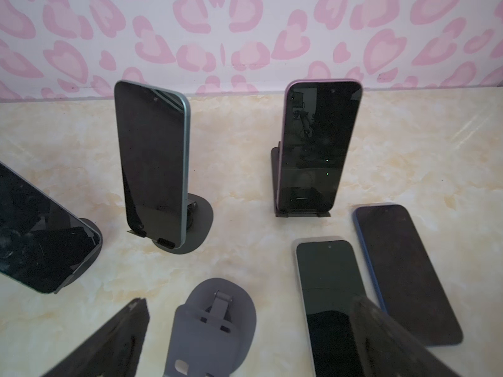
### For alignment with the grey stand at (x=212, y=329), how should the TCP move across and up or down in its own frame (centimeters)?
Left 2.7 cm / down 8.6 cm.

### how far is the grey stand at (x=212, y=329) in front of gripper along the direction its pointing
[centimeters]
4.5 cm.

